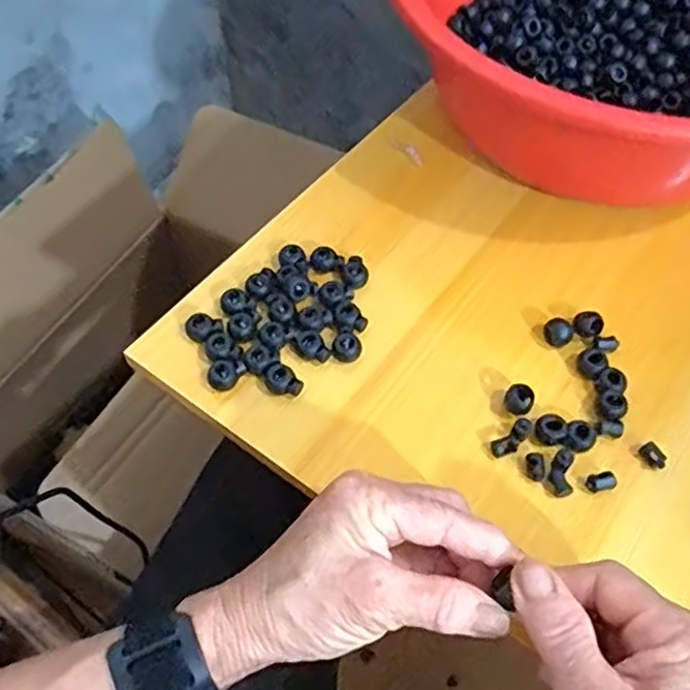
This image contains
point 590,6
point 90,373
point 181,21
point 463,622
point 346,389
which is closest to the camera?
point 463,622

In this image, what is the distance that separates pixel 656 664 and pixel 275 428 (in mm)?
216

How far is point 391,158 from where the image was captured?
1.669 feet

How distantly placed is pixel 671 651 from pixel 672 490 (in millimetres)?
131

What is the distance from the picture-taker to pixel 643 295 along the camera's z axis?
1.434 ft

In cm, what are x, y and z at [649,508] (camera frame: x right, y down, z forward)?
(16.0, 8.6, 35.4)

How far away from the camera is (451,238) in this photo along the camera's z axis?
0.46m

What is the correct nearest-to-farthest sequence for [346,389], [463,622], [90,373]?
[463,622] → [346,389] → [90,373]

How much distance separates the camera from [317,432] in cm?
37.9

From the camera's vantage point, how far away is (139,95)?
3.335 ft

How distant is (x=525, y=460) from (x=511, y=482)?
1.5cm

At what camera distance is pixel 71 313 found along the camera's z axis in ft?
2.66

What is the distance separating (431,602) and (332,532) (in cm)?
4.9

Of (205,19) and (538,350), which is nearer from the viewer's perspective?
(538,350)

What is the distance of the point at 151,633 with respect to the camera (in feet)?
0.93

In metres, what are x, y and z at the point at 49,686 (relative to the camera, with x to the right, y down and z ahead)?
(-0.120, 0.138, 0.273)

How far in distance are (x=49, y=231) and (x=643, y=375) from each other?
24.36 inches

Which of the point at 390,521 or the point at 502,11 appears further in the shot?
the point at 502,11

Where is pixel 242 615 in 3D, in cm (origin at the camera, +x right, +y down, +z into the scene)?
(-4.3, 11.3, 28.2)

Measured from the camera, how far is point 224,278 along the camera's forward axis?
43.5cm

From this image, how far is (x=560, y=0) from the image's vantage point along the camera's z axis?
544 millimetres

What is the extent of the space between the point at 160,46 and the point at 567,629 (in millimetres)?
992
